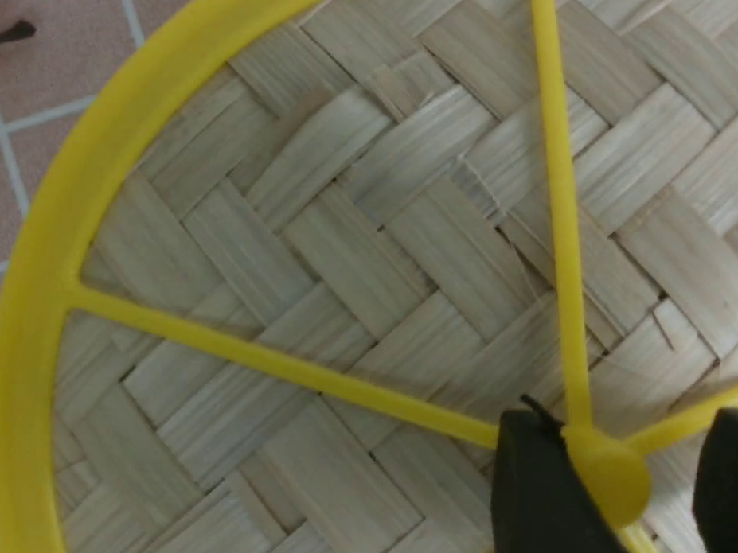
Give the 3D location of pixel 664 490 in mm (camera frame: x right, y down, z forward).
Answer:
(50, 37, 125)

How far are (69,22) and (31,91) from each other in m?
0.025

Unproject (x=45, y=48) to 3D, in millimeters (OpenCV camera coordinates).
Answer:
(-100, -71, 221)

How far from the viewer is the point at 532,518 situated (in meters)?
0.088

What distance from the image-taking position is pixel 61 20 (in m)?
0.224

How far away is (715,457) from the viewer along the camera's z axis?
0.356 feet

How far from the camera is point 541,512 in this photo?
0.291ft

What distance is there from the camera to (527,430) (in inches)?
4.19

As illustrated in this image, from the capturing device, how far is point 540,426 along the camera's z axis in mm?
109

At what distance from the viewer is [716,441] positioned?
0.361 feet

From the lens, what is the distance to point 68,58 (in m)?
0.221
